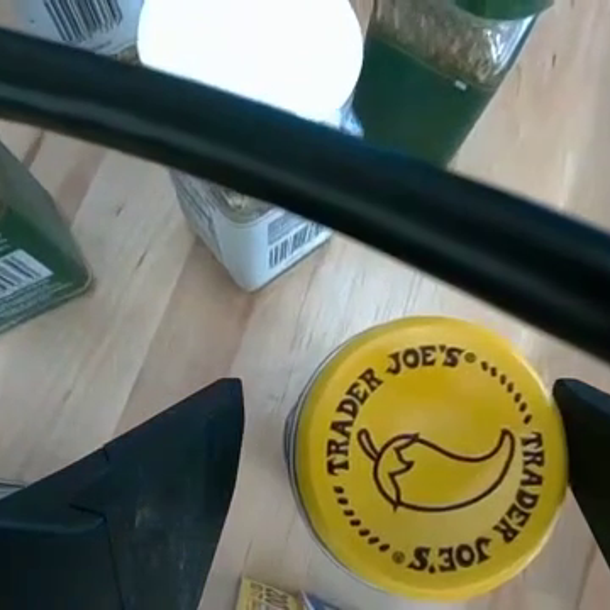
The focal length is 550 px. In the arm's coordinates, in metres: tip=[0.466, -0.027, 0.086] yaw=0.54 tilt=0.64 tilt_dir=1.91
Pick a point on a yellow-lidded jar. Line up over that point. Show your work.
Yellow-lidded jar: pixel (427, 444)
Where the gripper would land: (399, 400)
Error right in the image: about 0.002 m
Error up in the image: about -0.009 m
Image right, in the arm's axes = (cos(yaw), sin(yaw)) = (cos(0.54), sin(0.54)) = (0.858, 0.514)
Image up, in the arm's axes = (-sin(yaw), cos(yaw)) = (-0.514, 0.858)
Move = error right * image right + error up * image up = 0.002 * (0.858, 0.514) + (-0.009) * (-0.514, 0.858) = (0.006, -0.007) m
Target = tip + move = (0.466, -0.027) + (0.006, -0.007) = (0.472, -0.034) m
Length of the move = sqrt(0.006^2 + (-0.007)^2) = 0.009 m
Already lined up (within 0.02 m)? 0.009 < 0.02, so yes
